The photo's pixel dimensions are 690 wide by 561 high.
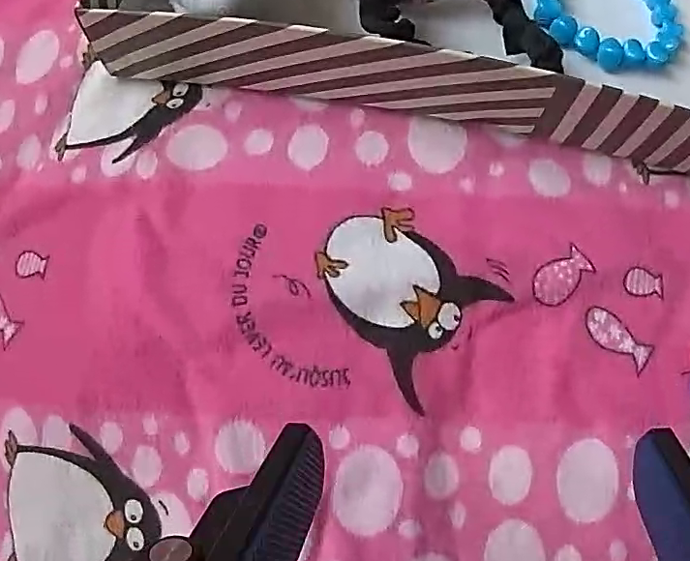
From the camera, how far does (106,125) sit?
0.604 ft

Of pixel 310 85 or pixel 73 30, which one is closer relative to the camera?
pixel 310 85

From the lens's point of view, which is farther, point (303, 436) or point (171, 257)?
point (171, 257)

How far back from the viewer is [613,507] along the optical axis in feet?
0.483

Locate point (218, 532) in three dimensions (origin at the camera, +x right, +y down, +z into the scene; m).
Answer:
(-0.021, 0.038, 0.086)

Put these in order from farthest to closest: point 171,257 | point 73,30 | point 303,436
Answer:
1. point 73,30
2. point 171,257
3. point 303,436

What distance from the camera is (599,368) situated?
0.522ft

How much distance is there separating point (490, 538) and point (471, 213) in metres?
0.093

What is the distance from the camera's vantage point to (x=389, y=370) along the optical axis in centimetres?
16.1

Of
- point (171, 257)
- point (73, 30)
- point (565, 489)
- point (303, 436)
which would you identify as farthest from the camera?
point (73, 30)

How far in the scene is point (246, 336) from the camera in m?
0.164

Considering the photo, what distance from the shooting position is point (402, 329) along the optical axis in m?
0.164

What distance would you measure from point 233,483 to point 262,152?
0.316ft

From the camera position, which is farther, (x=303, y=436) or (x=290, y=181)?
(x=290, y=181)

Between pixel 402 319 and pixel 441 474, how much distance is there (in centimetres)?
4.4

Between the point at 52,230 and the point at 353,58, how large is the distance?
10.7 cm

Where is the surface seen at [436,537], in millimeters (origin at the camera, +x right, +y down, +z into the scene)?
(22, 69, 148)

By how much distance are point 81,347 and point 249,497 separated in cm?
9.4

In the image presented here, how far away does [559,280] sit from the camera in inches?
6.50

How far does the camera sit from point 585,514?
0.147m

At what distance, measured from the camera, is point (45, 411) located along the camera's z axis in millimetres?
159

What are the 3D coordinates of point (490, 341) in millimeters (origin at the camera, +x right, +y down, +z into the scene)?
(40, 17, 162)

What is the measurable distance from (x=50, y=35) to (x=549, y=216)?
193 millimetres
